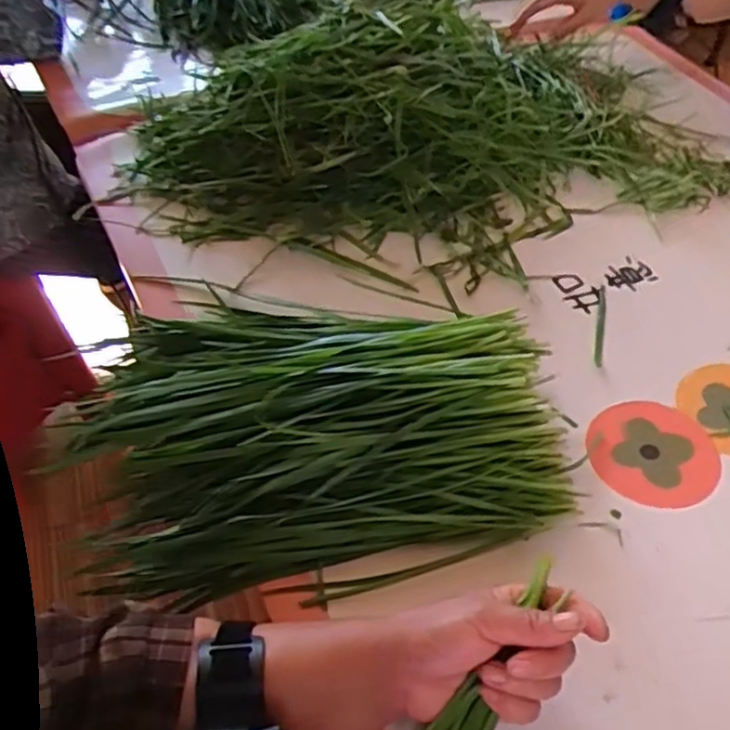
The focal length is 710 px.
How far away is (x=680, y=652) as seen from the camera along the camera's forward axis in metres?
0.441

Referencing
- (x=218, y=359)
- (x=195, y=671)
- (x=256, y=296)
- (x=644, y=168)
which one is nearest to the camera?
(x=195, y=671)

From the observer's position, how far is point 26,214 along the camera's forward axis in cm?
93.9

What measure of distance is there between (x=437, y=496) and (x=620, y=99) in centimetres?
61.9

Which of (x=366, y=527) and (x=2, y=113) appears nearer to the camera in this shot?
(x=366, y=527)

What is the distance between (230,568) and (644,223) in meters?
0.528

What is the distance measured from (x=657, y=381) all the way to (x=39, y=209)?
31.04 inches

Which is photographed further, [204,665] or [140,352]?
[140,352]

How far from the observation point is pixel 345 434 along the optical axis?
48.7cm

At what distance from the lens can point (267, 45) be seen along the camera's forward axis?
29.01 inches

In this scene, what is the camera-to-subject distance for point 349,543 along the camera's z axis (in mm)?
472

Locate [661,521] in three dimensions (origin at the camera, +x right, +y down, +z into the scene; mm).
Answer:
(207, 109, 499)

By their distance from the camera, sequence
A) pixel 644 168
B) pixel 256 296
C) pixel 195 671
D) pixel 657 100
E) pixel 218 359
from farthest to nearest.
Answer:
pixel 657 100
pixel 644 168
pixel 256 296
pixel 218 359
pixel 195 671

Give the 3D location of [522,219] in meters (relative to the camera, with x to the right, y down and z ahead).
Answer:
(0.155, -0.143, 0.704)

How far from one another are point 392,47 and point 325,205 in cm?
17.2

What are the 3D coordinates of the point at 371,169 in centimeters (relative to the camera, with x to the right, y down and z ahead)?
(0.7, -18.9, 69.3)

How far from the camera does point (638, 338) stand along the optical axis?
0.617 meters

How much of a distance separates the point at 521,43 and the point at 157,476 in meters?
0.698

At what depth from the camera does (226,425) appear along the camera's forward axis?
19.60 inches

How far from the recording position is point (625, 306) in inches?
25.55

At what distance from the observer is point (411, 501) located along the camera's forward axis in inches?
18.89

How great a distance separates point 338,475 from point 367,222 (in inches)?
11.61

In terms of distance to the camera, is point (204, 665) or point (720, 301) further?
point (720, 301)
